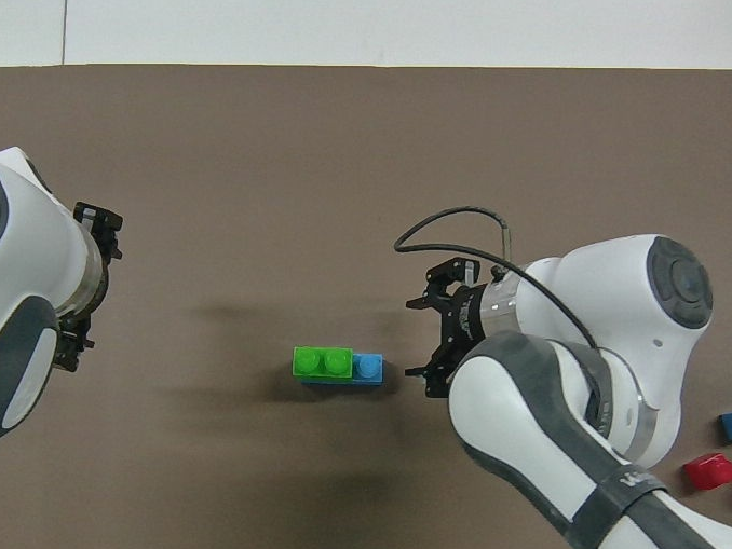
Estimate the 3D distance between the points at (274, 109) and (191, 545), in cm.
52.4
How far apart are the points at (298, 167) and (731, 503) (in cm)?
63.7
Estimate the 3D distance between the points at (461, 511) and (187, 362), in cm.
36.0
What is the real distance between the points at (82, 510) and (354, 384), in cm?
34.1
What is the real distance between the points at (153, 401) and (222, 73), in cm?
40.3
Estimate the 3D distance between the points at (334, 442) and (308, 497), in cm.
6.9
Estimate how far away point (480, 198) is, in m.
0.883
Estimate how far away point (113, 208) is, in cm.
88.1
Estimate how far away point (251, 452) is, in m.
0.848
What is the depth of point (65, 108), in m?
0.889
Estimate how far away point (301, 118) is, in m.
0.891
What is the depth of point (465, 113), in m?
0.891
